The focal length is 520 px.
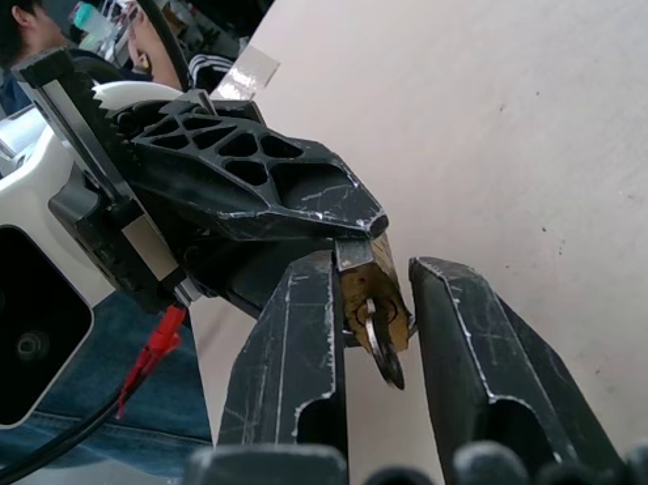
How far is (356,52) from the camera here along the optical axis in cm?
35.1

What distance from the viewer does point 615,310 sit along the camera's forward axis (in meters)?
0.144

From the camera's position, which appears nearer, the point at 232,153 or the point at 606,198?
the point at 232,153

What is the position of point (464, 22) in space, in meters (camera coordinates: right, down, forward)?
(0.074, -0.116, 0.271)

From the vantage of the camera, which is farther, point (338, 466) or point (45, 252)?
point (45, 252)

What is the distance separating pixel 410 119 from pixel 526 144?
0.259 ft

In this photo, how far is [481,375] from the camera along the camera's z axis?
6.5cm

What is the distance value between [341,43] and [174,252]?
282mm

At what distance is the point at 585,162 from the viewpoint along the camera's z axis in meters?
0.173

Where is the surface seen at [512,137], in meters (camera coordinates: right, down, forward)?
(0.075, -0.042, 0.204)

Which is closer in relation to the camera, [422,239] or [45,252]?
[45,252]

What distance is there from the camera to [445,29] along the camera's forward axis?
28.1cm

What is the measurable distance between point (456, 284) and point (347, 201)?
31 millimetres

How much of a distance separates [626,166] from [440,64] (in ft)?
0.429

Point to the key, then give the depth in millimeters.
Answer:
[381,331], 100 millimeters

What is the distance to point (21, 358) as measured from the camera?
13.7cm

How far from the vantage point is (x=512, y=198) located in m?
0.189

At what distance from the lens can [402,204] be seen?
23.4 centimetres
